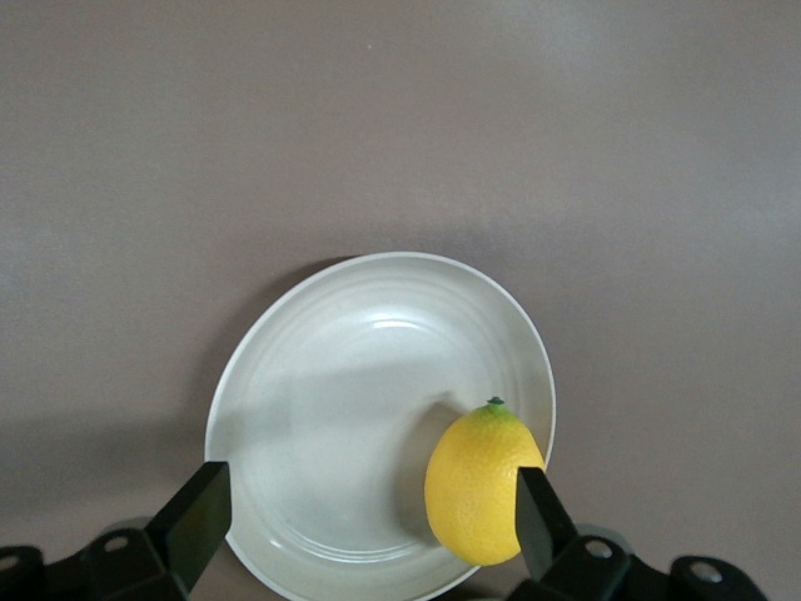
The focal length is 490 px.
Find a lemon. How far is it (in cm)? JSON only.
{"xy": [479, 453], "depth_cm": 24.5}
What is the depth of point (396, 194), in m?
0.271
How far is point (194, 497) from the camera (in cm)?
12.7
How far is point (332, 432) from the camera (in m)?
0.264
